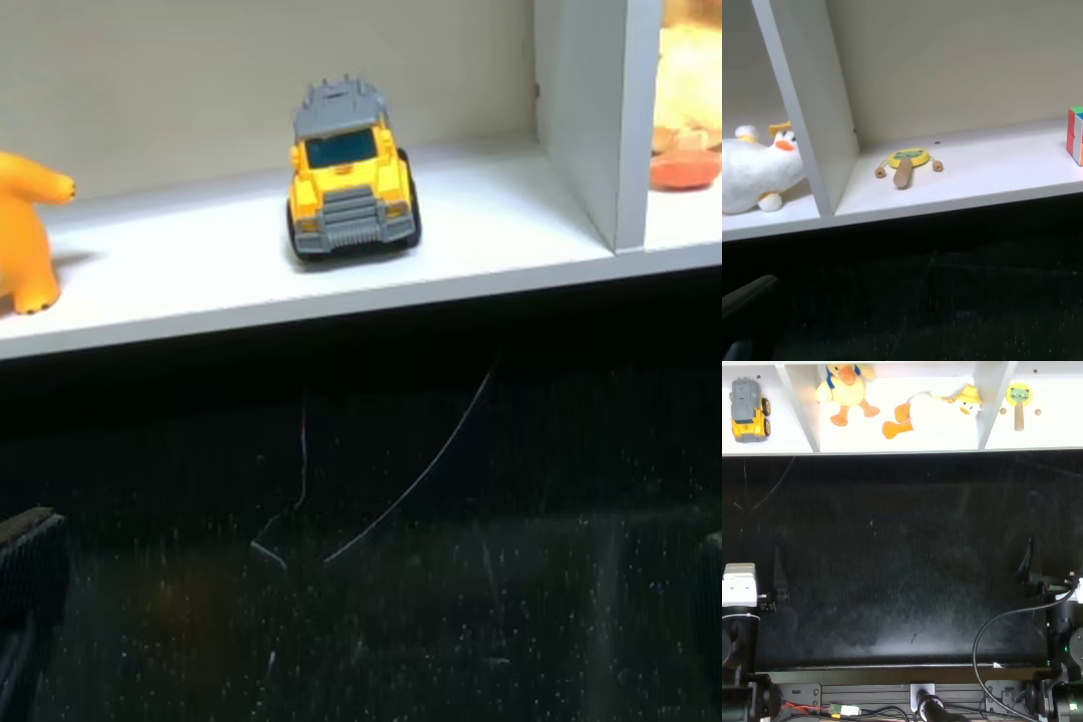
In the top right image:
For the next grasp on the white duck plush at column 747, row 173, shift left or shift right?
Left, that's it.
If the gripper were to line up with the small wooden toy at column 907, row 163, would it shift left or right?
The small wooden toy at column 907, row 163? left.
